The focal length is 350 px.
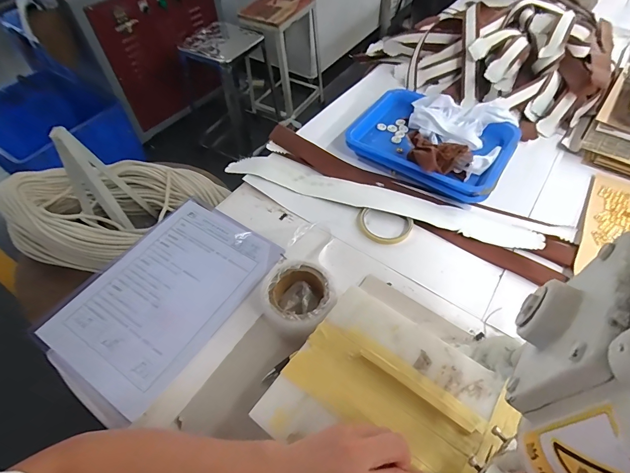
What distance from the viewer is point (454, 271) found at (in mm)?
536

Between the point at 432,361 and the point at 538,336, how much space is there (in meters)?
0.212

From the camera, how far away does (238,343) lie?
0.472m

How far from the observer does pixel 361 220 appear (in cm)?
59.0

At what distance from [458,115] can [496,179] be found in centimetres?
17.3

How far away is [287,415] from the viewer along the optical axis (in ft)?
1.209

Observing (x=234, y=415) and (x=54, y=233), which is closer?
(x=234, y=415)

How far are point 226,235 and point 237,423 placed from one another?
0.921 feet

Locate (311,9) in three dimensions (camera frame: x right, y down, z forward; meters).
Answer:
(-0.014, -1.006, 1.541)

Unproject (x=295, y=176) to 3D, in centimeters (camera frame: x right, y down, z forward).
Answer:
(-3.6, -11.2, 64.3)

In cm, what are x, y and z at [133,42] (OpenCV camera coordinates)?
(-69.2, -73.7, 132.1)

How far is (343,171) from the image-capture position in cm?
66.3

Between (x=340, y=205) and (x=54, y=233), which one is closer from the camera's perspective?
(x=340, y=205)

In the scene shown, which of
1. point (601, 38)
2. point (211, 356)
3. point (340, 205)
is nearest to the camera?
point (211, 356)

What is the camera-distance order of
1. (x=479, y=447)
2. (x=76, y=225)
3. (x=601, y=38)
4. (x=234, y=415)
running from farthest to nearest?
(x=601, y=38) > (x=76, y=225) > (x=234, y=415) > (x=479, y=447)

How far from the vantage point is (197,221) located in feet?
1.949

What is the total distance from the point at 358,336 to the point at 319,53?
5.363 ft

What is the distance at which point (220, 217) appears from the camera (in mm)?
599

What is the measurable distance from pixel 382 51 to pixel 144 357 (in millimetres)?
870

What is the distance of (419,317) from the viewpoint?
493mm

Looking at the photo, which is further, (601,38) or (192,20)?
(192,20)

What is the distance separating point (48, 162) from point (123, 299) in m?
1.080

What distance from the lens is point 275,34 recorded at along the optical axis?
4.599ft
